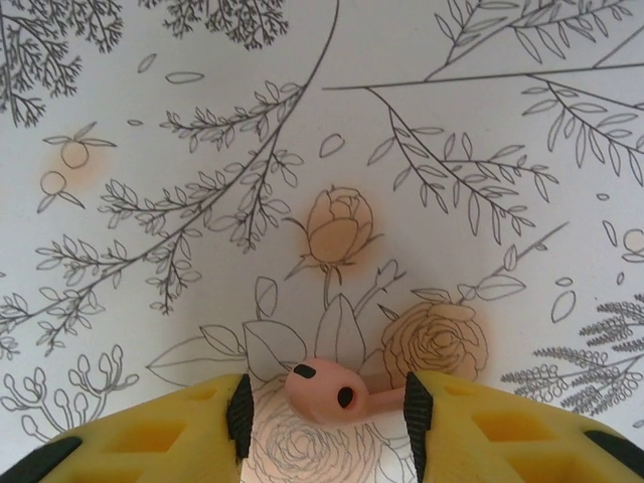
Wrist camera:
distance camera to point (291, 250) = 97 mm
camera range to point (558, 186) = 95 mm
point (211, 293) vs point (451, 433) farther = point (211, 293)
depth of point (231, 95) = 94 mm
